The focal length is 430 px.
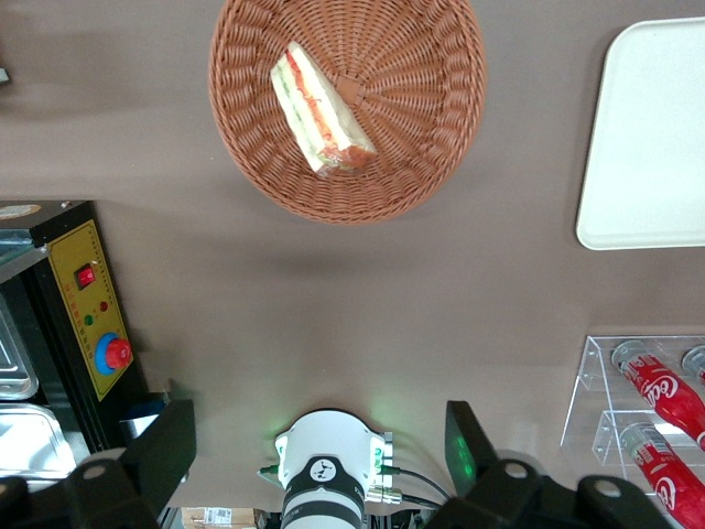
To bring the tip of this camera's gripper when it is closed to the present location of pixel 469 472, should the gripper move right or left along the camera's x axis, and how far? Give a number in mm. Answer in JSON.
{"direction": "right", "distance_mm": 43}

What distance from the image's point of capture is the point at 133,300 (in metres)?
0.633

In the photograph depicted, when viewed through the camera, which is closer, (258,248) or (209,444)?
(258,248)

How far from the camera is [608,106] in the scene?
49.7 centimetres

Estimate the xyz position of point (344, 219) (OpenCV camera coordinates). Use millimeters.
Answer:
(-14, -60, 512)

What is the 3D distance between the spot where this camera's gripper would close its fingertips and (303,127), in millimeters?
328

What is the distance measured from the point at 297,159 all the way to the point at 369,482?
1.626 feet

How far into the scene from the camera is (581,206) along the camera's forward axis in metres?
0.546

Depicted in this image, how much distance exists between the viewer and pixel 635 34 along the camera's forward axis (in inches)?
18.29

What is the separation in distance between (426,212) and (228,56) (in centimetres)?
29.4

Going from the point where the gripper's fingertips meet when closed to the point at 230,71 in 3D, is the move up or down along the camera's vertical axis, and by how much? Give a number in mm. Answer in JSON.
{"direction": "up", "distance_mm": 266}

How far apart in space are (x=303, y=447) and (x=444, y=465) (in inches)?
10.86

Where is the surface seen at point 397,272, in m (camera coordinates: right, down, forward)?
(0.058, 0.003, 0.600)

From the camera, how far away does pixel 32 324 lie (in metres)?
0.496

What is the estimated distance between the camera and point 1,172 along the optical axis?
0.554 metres

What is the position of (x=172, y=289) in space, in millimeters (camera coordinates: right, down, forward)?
(-268, 28, 622)

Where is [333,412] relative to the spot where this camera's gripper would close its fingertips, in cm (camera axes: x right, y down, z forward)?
(-2.4, 17.9, 52.9)

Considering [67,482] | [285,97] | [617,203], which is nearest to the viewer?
[67,482]

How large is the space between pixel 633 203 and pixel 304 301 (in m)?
0.460

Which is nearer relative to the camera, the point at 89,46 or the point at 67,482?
the point at 67,482

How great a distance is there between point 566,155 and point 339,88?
11.35 inches

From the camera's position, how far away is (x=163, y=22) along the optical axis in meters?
0.474

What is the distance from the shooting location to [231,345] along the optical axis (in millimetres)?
665

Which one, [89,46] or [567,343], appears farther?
[567,343]

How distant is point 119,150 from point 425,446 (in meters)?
0.659

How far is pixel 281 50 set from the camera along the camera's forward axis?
0.473 metres

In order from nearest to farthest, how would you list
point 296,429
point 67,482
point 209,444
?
point 67,482 → point 296,429 → point 209,444
